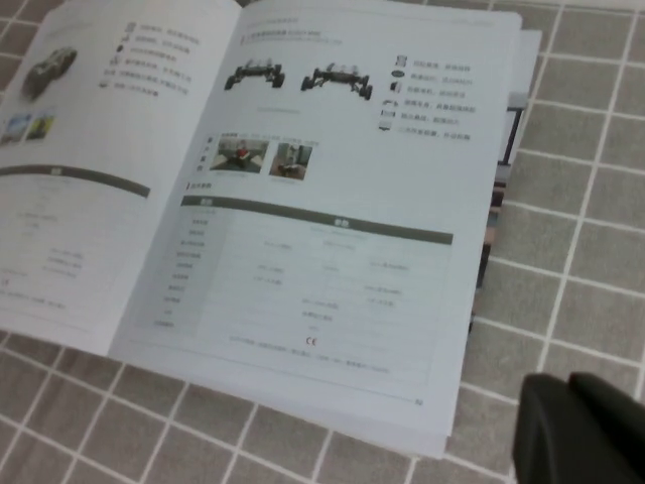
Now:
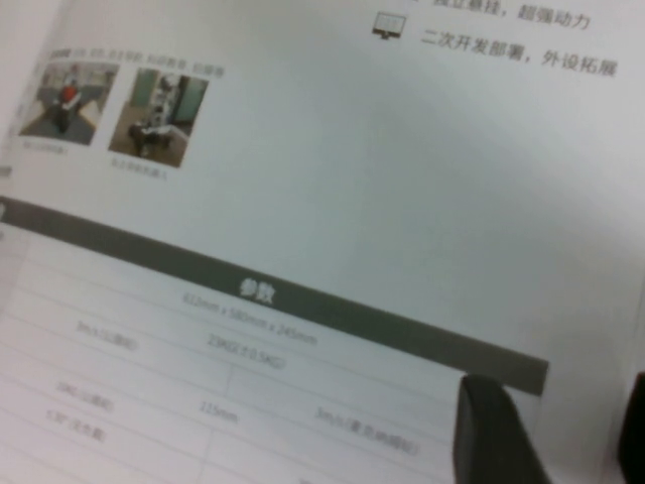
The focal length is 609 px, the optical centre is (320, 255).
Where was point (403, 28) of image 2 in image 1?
[390, 126]
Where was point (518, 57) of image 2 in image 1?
[434, 135]
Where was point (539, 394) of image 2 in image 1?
[450, 244]
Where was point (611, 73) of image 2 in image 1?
[468, 139]
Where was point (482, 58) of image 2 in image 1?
[421, 136]
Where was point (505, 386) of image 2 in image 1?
[438, 243]
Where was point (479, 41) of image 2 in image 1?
[419, 130]
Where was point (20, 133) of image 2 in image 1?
[211, 169]
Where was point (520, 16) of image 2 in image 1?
[434, 121]
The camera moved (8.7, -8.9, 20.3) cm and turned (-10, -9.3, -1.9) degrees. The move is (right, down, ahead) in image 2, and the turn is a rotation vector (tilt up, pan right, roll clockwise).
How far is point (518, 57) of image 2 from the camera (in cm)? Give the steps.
Same point in image 1: (434, 135)
Lens distortion: small
Without the rotation = (434, 135) rotated by (10, 9.3, 1.9) degrees = (556, 17)
Disparity in y = 17 − 57 = -40 px
Pixels from centre = 17 − 255 = -238 px
Depth = (focal length × move down − pixels from centre × move ahead) / disparity = (609 × (-8.9) − (-238) × 20.3) / (-40) = (-5420.1 − (-4831.4)) / (-40) = -588.7 / (-40) = 14.7 cm
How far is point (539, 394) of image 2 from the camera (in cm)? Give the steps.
Same point in image 1: (450, 244)
Lens distortion: small
Without the rotation = (450, 244) rotated by (10, 9.3, 1.9) degrees = (564, 139)
Disparity in y = 139 − 394 = -255 px
Pixels from centre = 139 − 255 = -116 px
Depth = (focal length × move down − pixels from centre × move ahead) / disparity = (609 × (-8.9) − (-116) × 20.3) / (-255) = (-5420.1 − (-2354.8)) / (-255) = -3065.3 / (-255) = 12.0 cm
